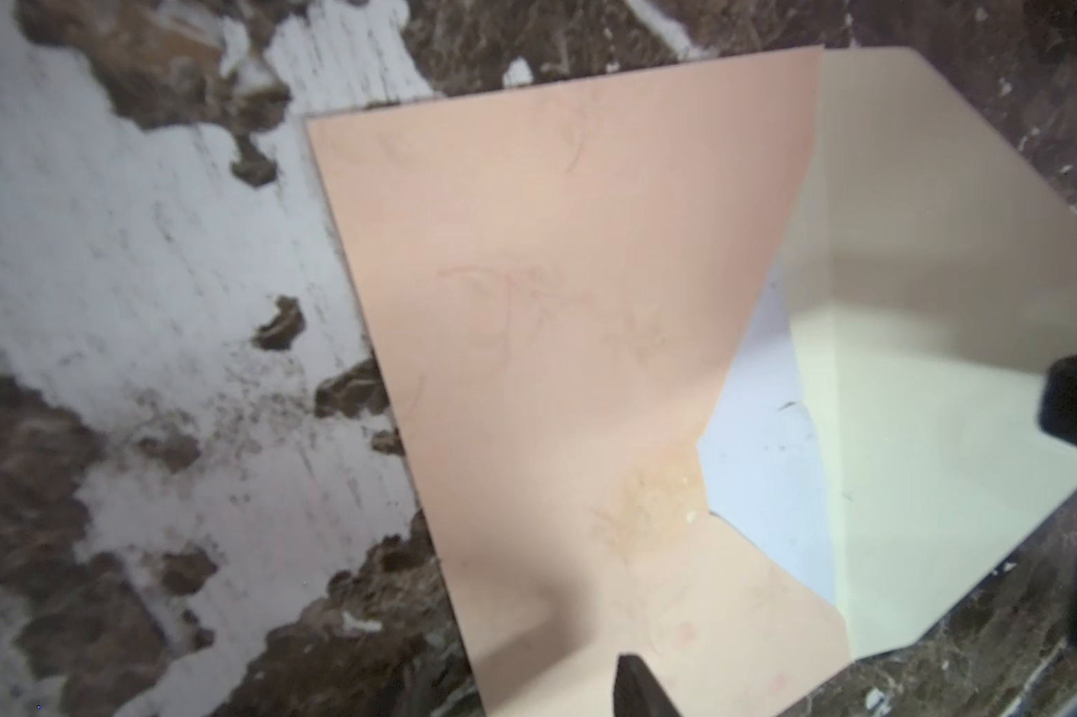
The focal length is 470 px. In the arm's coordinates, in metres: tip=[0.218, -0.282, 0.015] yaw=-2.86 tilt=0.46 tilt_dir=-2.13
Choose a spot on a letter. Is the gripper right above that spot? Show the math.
Letter: pixel (765, 462)
Going straight down, the gripper lands at: (501, 657)
Error right in the image ≈ 0.070 m
Error up in the image ≈ 0.035 m
Image right, in the arm's axes = (cos(yaw), sin(yaw)) = (cos(-2.86), sin(-2.86)) = (-0.961, -0.278)
Image up, in the arm's axes = (-sin(yaw), cos(yaw)) = (0.278, -0.961)
Move = error right · image right + error up · image up = 0.070 · (-0.961, -0.278) + 0.035 · (0.278, -0.961) = (-0.058, -0.053) m
Goal = tip + move = (0.218, -0.282) + (-0.058, -0.053) = (0.160, -0.335) m
Distance to move = √((-0.058)² + (-0.053)²) = 0.079 m
Lined up (within 0.02 m)? 0.079 ≥ 0.02, so no
